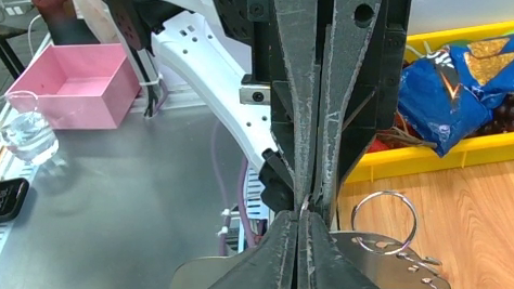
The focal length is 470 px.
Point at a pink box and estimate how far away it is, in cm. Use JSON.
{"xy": [80, 76], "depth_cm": 86.6}
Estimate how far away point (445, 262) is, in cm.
55.2
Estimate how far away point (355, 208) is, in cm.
61.4
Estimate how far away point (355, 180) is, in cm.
63.8
